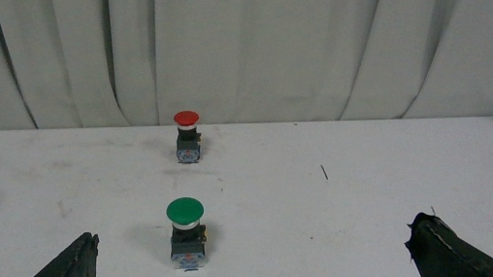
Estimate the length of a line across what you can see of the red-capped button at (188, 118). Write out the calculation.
True size ≈ 3.6 cm
Edge pixels: (174, 118), (198, 118)
Size in the image = 198 - 174 = 24 px
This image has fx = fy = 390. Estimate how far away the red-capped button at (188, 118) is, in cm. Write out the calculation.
Depth = focal length · true size / size in the image = 390 · 3.6 / 24 = 58.5 cm
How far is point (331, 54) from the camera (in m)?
0.626
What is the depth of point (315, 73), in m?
0.643
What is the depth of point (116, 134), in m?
0.687
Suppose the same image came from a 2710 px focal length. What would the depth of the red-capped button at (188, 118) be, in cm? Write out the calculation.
Depth = focal length · true size / size in the image = 2710 · 3.6 / 24 = 406.5 cm
